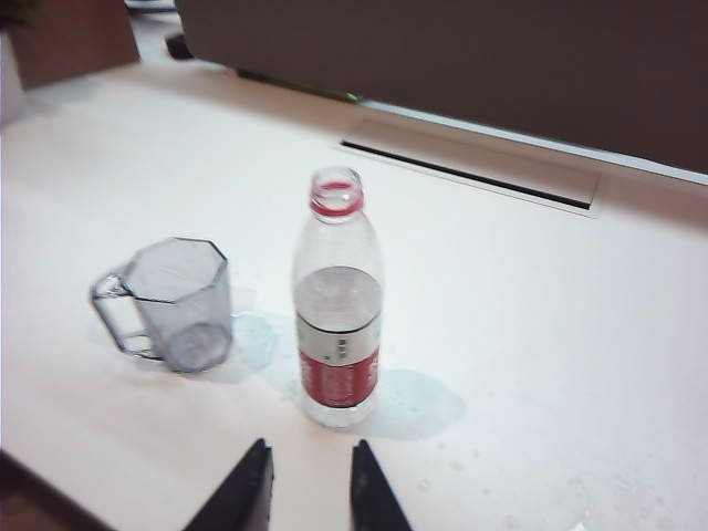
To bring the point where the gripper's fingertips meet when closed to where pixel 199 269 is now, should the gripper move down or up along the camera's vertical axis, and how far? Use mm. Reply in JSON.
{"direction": "up", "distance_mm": 32}

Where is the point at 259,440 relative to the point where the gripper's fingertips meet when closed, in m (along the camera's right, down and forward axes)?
(-0.069, 0.100, 0.295)

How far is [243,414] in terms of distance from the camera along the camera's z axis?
42.4 centimetres

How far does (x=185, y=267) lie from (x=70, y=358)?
0.147 meters

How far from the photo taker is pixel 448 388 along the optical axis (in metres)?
0.444

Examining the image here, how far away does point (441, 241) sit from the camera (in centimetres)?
60.1

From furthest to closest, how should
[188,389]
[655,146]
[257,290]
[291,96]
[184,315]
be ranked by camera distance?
[291,96]
[655,146]
[257,290]
[188,389]
[184,315]

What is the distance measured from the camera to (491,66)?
28.40 inches

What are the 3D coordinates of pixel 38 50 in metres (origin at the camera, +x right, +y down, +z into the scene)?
(-0.580, -0.384, 0.905)

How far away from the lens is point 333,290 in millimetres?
316

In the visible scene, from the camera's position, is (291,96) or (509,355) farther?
(291,96)

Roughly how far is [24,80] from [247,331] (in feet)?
2.512

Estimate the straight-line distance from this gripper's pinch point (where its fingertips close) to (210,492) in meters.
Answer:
0.325

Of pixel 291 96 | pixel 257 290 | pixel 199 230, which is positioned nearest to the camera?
pixel 257 290

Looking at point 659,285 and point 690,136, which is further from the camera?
point 690,136

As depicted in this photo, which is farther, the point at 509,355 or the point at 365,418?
the point at 509,355

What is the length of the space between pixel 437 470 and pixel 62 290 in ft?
1.389

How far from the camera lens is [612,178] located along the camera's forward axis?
70.7 centimetres

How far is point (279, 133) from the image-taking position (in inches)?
31.74

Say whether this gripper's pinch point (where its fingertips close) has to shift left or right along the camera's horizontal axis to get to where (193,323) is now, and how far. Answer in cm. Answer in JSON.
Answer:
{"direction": "left", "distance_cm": 12.6}

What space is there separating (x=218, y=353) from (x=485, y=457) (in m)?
0.243

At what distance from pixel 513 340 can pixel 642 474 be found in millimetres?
149

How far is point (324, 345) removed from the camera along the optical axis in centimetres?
34.0

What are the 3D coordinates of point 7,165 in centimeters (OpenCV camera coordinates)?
(-51.1, -14.3, 72.9)

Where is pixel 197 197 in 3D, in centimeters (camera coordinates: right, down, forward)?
(-21.6, -8.8, 66.8)

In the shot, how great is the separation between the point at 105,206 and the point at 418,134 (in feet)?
1.537

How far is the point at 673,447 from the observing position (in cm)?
40.4
